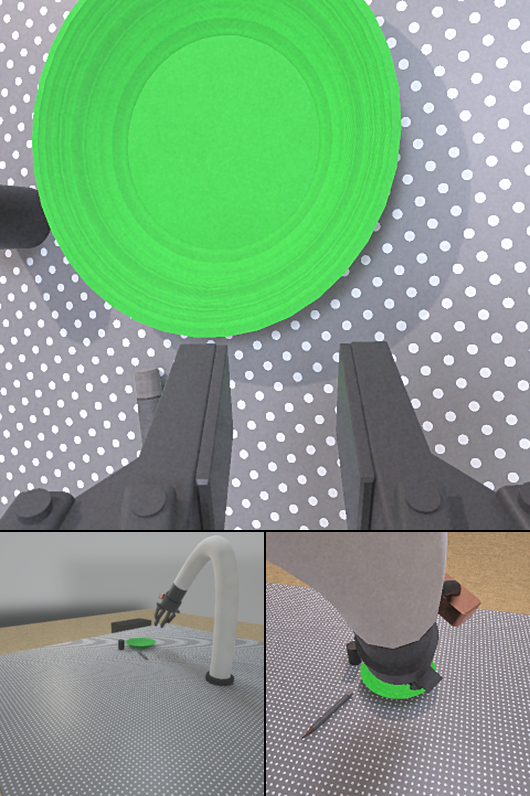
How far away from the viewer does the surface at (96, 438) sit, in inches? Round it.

It's about 11 in away.

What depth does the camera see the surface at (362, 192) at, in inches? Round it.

Maybe 8 in.

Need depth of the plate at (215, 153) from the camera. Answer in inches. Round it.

Close to 9 in.

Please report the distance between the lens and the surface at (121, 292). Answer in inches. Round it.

It's roughly 9 in from the lens.

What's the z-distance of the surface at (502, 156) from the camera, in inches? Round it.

Estimated at 8 in.

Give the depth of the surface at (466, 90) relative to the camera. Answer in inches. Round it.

It's about 8 in away.

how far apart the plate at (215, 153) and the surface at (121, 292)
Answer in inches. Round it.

Close to 3 in.

